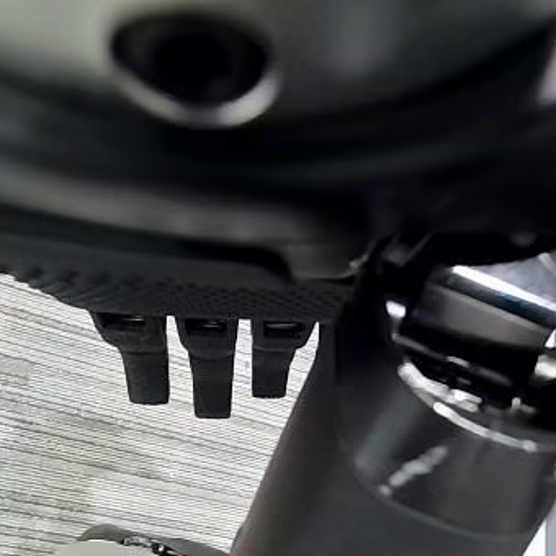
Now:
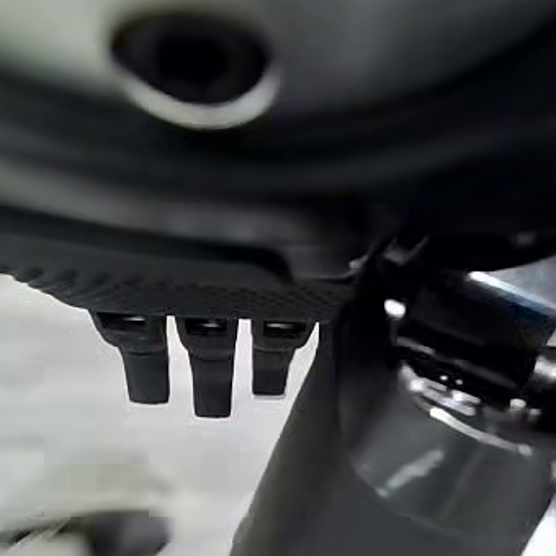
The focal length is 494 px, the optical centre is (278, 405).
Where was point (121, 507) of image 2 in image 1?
hidden
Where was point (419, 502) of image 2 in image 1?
on the gripper
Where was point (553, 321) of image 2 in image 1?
on the gripper
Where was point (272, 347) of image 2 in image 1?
on the gripper
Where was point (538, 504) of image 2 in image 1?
on the gripper
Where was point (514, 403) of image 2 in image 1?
on the gripper
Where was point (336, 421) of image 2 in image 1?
on the gripper
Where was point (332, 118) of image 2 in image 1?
on the gripper
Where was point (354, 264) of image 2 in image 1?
on the gripper
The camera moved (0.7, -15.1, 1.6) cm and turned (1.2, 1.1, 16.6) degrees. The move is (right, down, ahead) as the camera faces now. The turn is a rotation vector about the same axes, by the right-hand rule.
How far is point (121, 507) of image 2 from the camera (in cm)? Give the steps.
Same point in image 1: hidden, so can't triangulate
Estimated depth ≈ 61.0 cm
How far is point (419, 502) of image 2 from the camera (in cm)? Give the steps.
Same point in image 1: it moves with the camera, so can't triangulate
Estimated depth ≈ 7.2 cm
